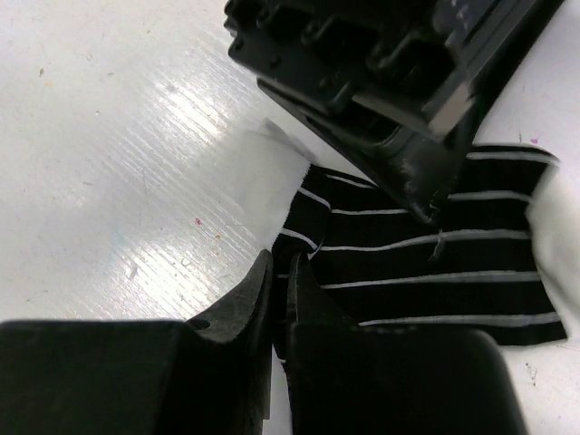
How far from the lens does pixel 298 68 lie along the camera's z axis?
8.2 centimetres

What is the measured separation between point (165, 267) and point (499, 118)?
17.0 cm

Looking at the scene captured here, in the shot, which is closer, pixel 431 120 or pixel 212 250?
pixel 431 120

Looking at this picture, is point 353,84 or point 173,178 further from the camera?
point 173,178

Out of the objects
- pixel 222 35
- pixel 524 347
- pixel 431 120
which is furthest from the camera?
pixel 222 35

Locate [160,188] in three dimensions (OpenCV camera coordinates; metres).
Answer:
(-0.063, -0.013, 0.164)

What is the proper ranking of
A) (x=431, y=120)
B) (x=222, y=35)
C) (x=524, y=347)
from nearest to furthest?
(x=431, y=120)
(x=524, y=347)
(x=222, y=35)

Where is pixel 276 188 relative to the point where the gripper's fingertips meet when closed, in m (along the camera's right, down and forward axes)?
(-0.004, -0.031, 0.014)

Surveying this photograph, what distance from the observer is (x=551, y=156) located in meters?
0.149

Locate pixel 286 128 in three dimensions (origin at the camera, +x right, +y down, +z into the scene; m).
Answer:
(-0.005, -0.041, 0.167)

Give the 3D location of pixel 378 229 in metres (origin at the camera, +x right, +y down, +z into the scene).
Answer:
(0.035, 0.006, 0.154)

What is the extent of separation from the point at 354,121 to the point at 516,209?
4.16 inches

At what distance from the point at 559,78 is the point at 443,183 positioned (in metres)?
0.102

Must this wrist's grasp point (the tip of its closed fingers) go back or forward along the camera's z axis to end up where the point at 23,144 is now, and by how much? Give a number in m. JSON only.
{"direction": "forward", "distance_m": 0.019}

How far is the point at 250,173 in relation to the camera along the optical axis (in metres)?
0.165

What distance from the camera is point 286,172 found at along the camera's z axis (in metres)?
0.164

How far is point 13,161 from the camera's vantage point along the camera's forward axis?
0.167m

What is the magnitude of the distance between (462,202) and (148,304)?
0.145 m

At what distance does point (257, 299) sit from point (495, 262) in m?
0.108

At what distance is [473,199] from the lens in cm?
15.3

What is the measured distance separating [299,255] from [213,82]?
0.314ft

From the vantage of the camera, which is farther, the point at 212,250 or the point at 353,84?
the point at 212,250

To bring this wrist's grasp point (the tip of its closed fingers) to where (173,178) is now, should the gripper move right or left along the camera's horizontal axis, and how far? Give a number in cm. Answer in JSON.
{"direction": "left", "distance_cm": 5.2}

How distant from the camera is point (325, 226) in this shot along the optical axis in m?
0.155

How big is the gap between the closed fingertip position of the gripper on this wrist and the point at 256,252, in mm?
17

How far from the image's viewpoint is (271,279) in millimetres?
112

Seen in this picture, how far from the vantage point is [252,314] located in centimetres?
8.3
